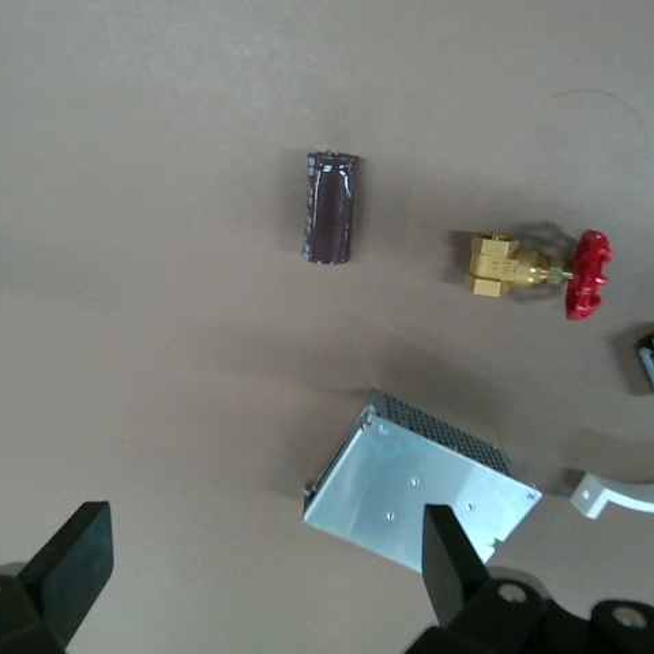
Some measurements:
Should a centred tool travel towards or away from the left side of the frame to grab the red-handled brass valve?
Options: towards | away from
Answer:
away from
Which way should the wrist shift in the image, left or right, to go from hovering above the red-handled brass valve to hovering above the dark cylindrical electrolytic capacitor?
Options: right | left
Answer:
left
